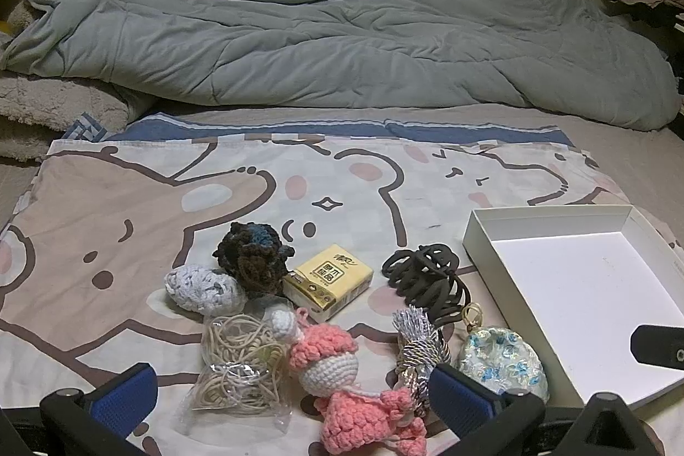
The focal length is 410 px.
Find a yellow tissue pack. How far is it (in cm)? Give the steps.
Position in the image: (330, 280)
Edge pixels: (310, 259), (345, 305)
Apparent size = sqrt((345 - 310)**2 + (305 - 259)**2) = 58 px
Physical size ~ 5.6 cm
Depth = focal length * physical size / apparent size = 410 * 5.6 / 58 = 39.6 cm
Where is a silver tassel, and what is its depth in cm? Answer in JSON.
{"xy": [415, 349], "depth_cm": 32.1}
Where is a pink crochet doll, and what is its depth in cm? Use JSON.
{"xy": [333, 365], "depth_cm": 28.9}
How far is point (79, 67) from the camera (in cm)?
57.6
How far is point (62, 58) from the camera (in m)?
0.56
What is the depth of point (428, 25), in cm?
79.6
